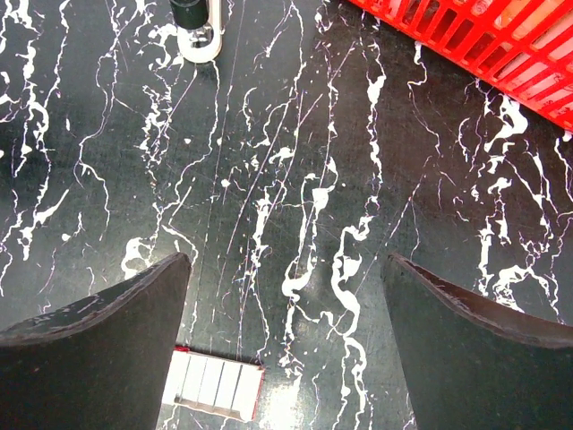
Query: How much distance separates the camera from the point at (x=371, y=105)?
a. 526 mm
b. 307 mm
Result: b.
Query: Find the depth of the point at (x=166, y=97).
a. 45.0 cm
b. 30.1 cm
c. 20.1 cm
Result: b.
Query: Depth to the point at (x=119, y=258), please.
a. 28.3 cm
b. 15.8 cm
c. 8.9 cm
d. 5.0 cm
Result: a.
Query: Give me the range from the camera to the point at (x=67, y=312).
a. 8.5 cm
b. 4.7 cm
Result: a.
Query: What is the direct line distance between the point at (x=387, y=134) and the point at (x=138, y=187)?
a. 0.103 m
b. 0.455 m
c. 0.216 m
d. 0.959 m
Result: c.
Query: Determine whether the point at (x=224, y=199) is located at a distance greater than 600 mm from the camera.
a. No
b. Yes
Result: a.
